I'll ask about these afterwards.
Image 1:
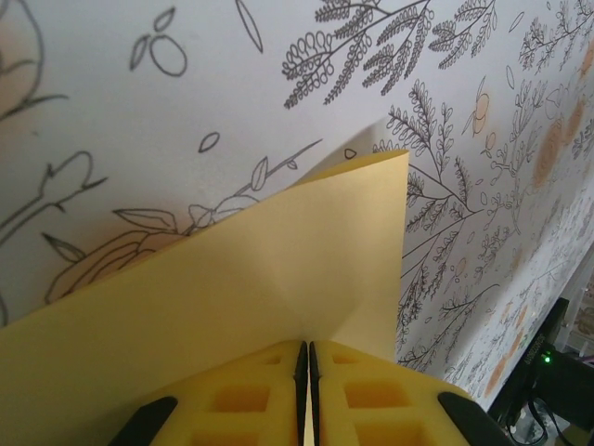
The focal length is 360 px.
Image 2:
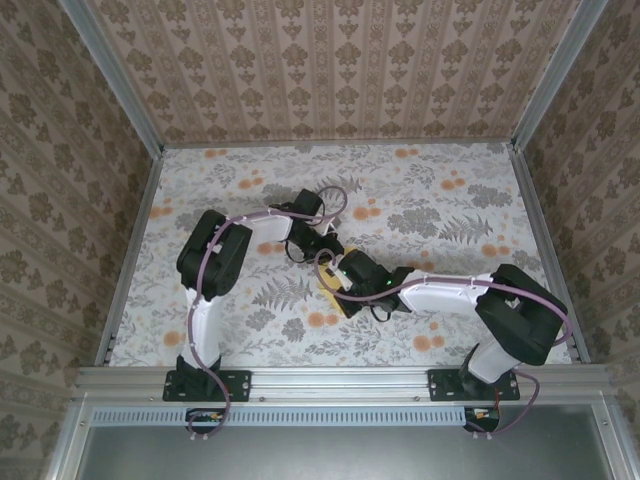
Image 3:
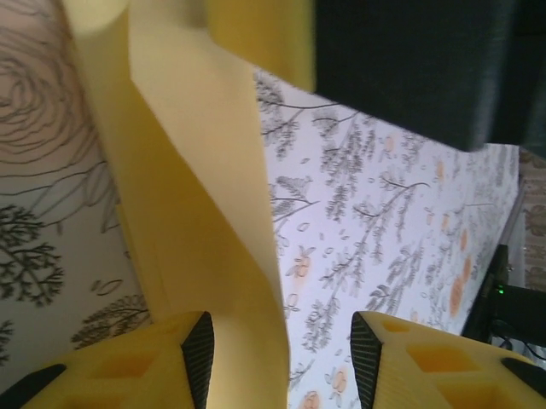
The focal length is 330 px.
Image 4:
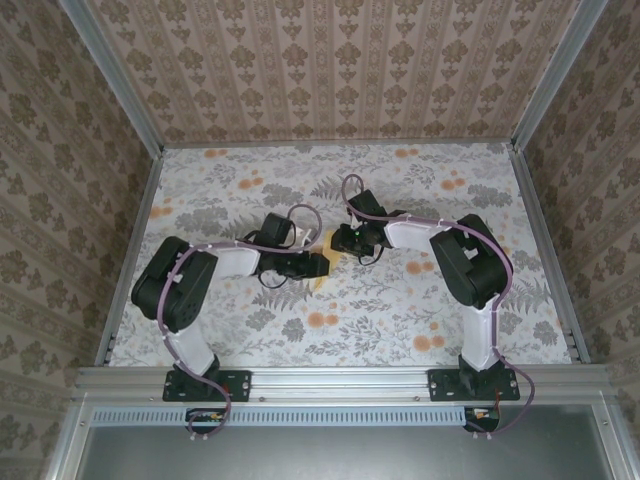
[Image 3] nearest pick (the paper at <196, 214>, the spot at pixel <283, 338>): paper at <196, 214>
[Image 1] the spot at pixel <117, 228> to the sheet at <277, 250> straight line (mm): 31
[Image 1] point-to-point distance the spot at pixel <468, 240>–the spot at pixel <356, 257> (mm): 84
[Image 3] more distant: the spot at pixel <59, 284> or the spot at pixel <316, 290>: spot at pixel <316, 290>
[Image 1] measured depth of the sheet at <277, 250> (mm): 74
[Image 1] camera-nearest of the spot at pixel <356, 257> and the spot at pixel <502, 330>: spot at pixel <356, 257>
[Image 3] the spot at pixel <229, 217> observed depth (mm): 109
